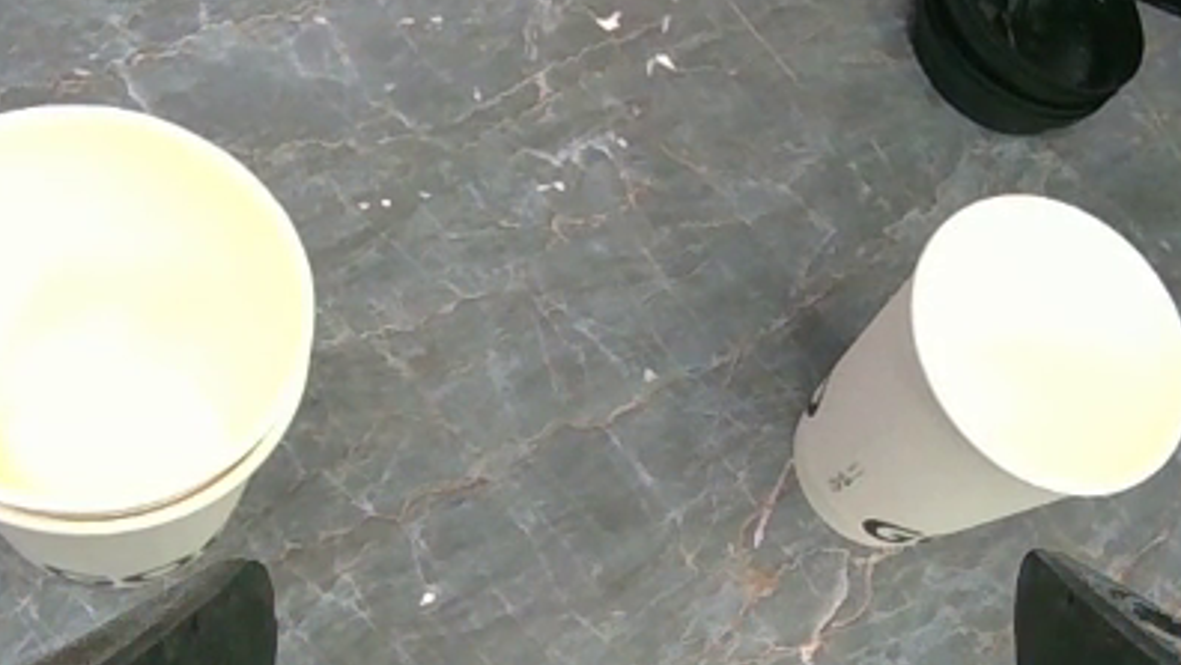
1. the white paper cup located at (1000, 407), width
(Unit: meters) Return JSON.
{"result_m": 0.11}
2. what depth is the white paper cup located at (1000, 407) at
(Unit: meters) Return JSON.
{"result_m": 0.34}
